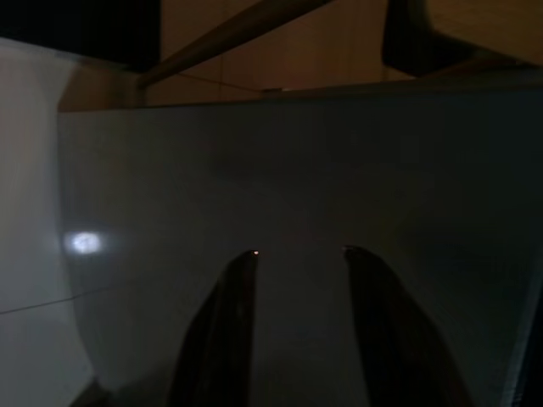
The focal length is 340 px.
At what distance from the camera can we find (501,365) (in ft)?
0.351

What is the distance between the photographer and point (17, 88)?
2.020ft

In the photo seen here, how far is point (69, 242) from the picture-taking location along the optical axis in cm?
64.1

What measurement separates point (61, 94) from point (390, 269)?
2.467 feet

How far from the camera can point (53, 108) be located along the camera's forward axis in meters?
0.660

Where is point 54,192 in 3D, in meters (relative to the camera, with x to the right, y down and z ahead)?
(-0.436, -0.011, 0.683)

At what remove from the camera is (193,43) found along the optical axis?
52.1 centimetres

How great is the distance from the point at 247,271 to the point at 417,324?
0.045 m

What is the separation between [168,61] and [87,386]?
0.731 m

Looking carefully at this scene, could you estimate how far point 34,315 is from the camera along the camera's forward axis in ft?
2.278

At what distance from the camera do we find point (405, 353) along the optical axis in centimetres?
6.9

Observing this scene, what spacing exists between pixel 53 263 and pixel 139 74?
0.441m

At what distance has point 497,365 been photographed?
10.7 centimetres

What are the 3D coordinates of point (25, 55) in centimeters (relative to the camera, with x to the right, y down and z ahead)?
(-44.6, -25.7, 61.7)

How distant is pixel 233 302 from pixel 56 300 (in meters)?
0.791

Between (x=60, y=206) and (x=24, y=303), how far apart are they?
204 mm

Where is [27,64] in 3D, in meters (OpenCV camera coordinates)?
(-0.444, -0.243, 0.619)

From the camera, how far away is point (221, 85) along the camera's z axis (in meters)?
0.854
